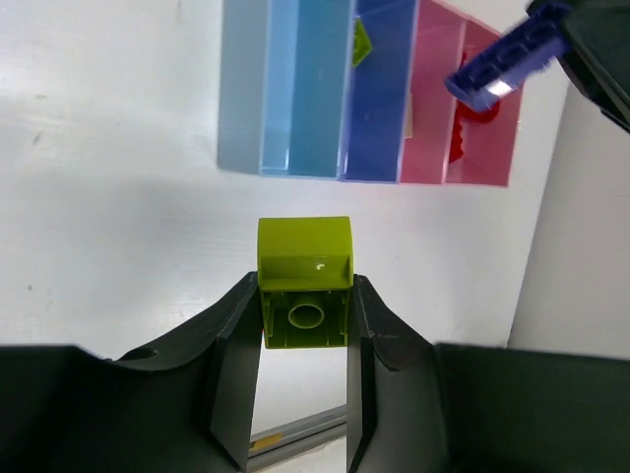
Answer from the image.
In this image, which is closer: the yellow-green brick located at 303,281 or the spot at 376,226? The yellow-green brick located at 303,281
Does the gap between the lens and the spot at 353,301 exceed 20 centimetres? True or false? False
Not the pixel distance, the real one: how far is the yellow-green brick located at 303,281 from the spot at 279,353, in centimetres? 29.8 centimetres
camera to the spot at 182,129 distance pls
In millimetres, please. 297 millimetres
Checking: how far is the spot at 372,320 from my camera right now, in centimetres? 9.7 centimetres
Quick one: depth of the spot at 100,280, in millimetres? 283 millimetres
